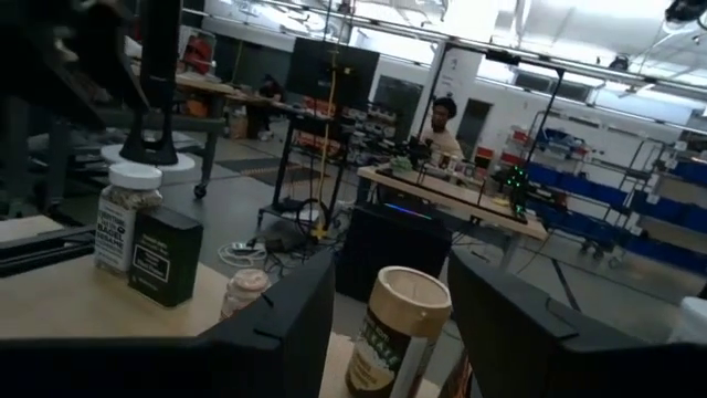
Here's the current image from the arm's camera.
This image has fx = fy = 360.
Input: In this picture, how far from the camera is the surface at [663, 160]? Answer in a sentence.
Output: The surface at [663, 160] is at a depth of 461.5 centimeters.
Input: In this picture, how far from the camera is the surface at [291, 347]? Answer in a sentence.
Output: The surface at [291, 347] is at a depth of 6.1 centimeters.
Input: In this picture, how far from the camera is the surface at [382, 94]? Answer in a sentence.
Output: The surface at [382, 94] is at a depth of 526.1 centimeters.
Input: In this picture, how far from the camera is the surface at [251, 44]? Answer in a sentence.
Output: The surface at [251, 44] is at a depth of 537.1 centimeters.
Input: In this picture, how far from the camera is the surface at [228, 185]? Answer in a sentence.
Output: The surface at [228, 185] is at a depth of 362.9 centimeters.
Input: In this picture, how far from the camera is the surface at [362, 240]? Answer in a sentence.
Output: The surface at [362, 240] is at a depth of 215.5 centimeters.
